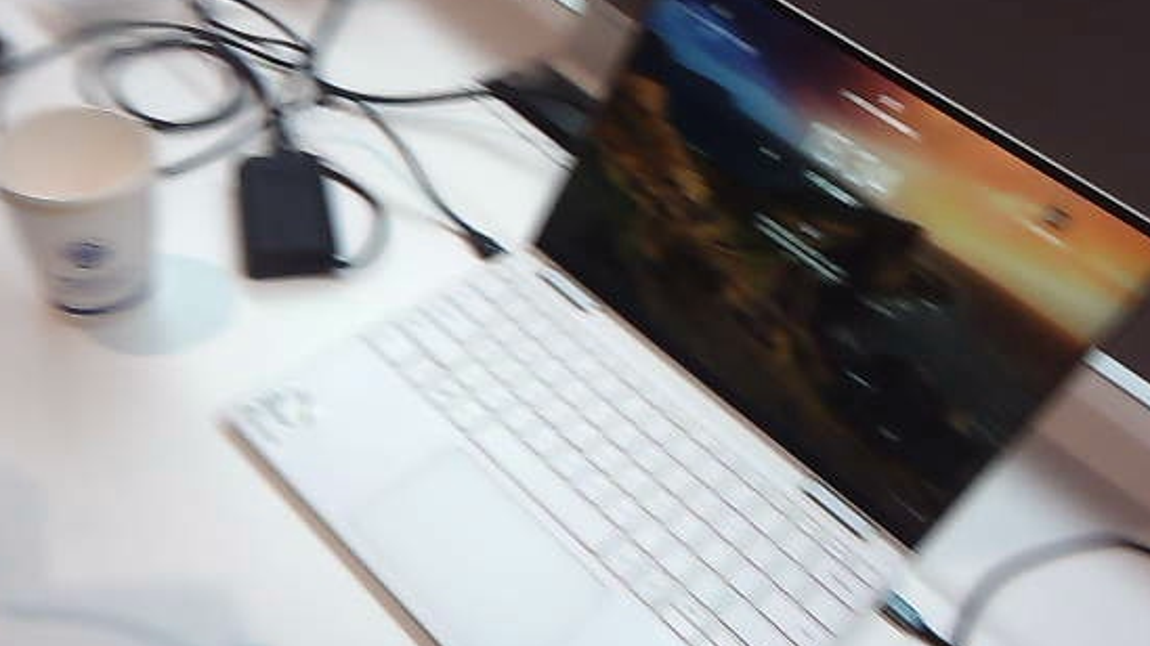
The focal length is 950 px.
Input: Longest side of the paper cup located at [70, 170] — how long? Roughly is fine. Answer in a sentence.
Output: Measured end to end, the paper cup located at [70, 170] is approximately 10 centimetres.
